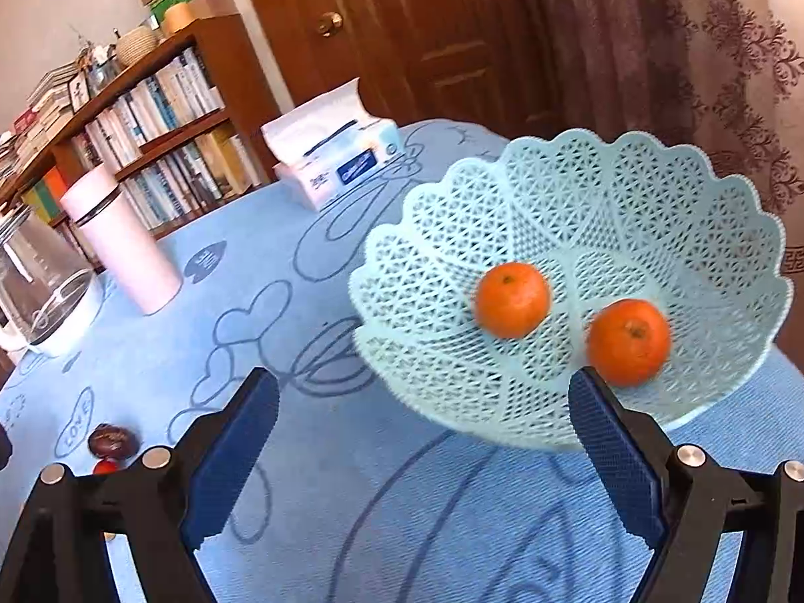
**If a camera held a short fixed distance away must tile images to capture a whole object, which of the tissue pack or the larger orange fruit located at [511, 302] would need more tiles?**
the tissue pack

**If the larger orange fruit located at [511, 302] and the tissue pack were towed in a line straight toward the camera, would the tissue pack be in front?**
no

**Suppose a straight sweep across the picture passes the tissue pack and then the larger orange fruit located at [511, 302]. Does it end on the left or right side?**
right

**Claim one: the tissue pack is longer than the larger orange fruit located at [511, 302]. Claim two: the tissue pack is shorter than the larger orange fruit located at [511, 302]. Which one can be accepted, claim one or claim two?**
claim one

**If a lamp at the camera lit two equally pale objects, which would get less light, the tissue pack or the larger orange fruit located at [511, 302]?**
the tissue pack

**For someone standing across from the camera and looking straight back at it, is the tissue pack to the left or right of the larger orange fruit located at [511, 302]?**
right

